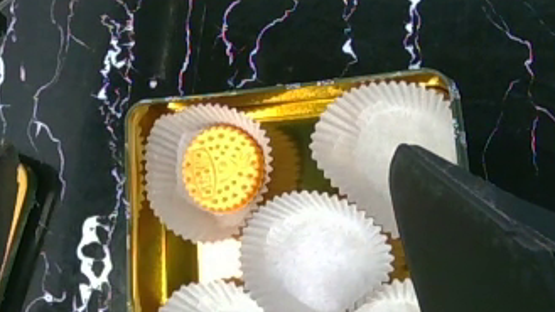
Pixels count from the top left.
Grasp planning: width of the round orange cookie at column 223, row 169? Answer in a sentence. -> The real width of the round orange cookie at column 223, row 169 is roughly 1.9in.
What distance is the round orange cookie at column 223, row 169 from the camera at? Answer in a sentence. -> Relative to the camera, the round orange cookie at column 223, row 169 sits at a depth of 14.5in.
